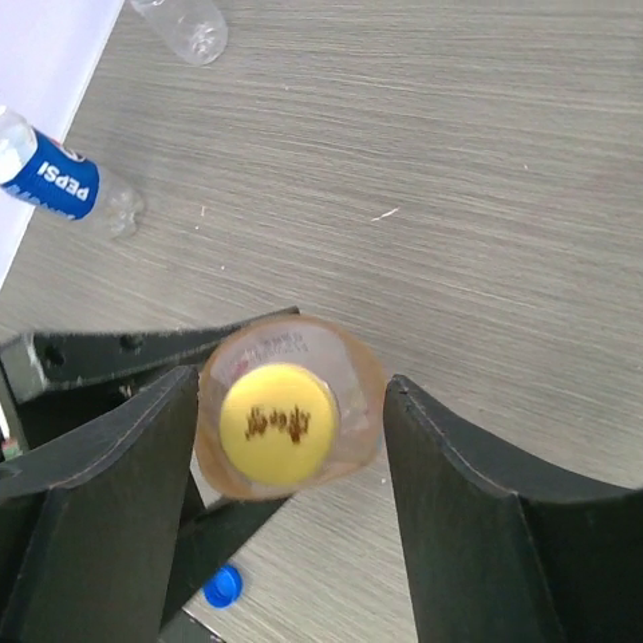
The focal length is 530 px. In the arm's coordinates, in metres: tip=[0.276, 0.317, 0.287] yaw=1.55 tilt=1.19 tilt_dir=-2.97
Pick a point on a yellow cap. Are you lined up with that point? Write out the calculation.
Yellow cap: pixel (279, 409)
Going straight down, the gripper lands at: (288, 384)
Error right in the image ≈ 0.005 m
Error up in the image ≈ -0.009 m
Image right, in the arm's axes = (cos(yaw), sin(yaw)) = (cos(1.55), sin(1.55)) = (0.021, 1.000)
Image up, in the arm's axes = (-sin(yaw), cos(yaw)) = (-1.000, 0.021)
Move = error right × image right + error up × image up = 0.005 × (0.021, 1.000) + (-0.009) × (-1.000, 0.021) = (0.009, 0.005) m
New position = tip + move = (0.276, 0.317) + (0.009, 0.005) = (0.285, 0.322) m
Distance to move = √(0.009² + 0.005²) = 0.010 m
Lined up (within 0.02 m)? 0.010 < 0.02, so yes
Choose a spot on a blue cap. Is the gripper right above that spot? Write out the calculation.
Blue cap: pixel (223, 590)
Going straight down, the gripper lands at: (288, 384)
Error right in the image ≈ -0.186 m
Error up in the image ≈ -0.119 m
Image right, in the arm's axes = (cos(yaw), sin(yaw)) = (cos(1.55), sin(1.55)) = (0.021, 1.000)
Image up, in the arm's axes = (-sin(yaw), cos(yaw)) = (-1.000, 0.021)
Move = error right × image right + error up × image up = -0.186 × (0.021, 1.000) + (-0.119) × (-1.000, 0.021) = (0.115, -0.188) m
New position = tip + move = (0.276, 0.317) + (0.115, -0.188) = (0.391, 0.129) m
Distance to move = √(0.115² + (-0.188)²) = 0.220 m
Lined up (within 0.02 m)? 0.220 ≥ 0.02, so no
